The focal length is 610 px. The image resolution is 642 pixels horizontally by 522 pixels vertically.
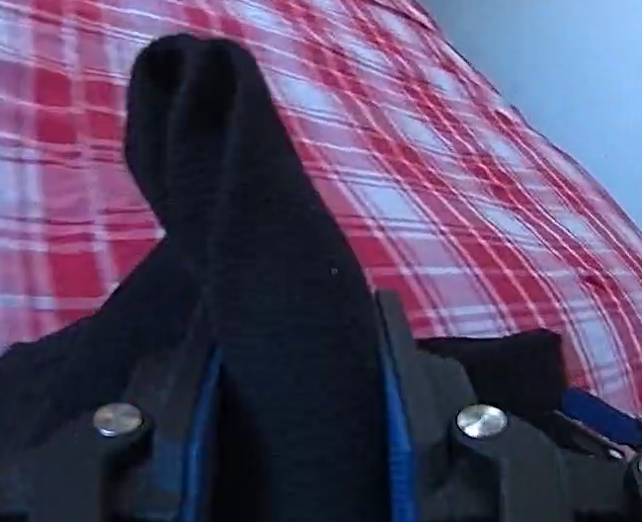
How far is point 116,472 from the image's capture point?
0.246ft

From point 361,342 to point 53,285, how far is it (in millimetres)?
249

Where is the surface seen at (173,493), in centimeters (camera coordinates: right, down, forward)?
(-1.8, 3.1, 7.3)

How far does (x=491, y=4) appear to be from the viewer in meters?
1.928

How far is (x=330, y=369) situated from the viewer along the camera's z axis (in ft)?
0.322

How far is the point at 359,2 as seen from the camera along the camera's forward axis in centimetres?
95.1

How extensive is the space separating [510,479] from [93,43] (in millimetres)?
484

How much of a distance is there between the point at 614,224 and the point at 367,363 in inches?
32.27

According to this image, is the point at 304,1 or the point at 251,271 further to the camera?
the point at 304,1

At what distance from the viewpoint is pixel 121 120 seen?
0.413 m

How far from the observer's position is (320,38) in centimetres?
73.0

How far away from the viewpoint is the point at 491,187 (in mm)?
684

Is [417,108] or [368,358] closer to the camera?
[368,358]

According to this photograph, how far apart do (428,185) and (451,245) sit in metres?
0.108

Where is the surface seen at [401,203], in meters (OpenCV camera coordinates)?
(0.070, -0.049, 0.519)

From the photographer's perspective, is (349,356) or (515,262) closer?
(349,356)

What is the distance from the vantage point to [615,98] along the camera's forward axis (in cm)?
160.3
